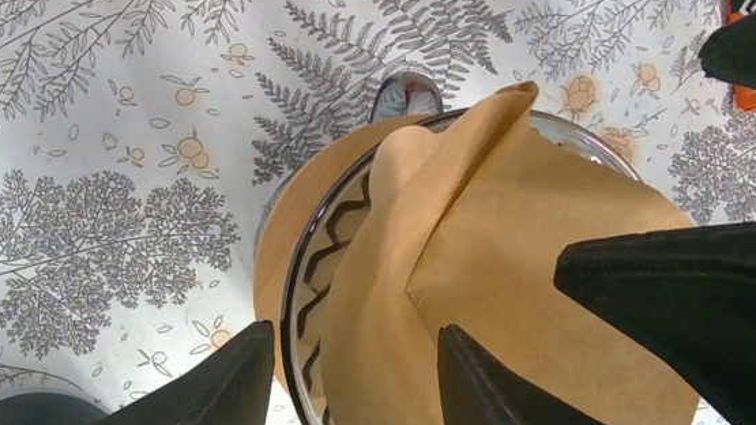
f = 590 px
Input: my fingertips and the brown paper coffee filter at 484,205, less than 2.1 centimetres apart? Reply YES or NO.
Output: NO
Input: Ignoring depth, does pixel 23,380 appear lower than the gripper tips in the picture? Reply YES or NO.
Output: YES
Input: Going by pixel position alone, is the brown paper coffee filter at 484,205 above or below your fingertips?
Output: above
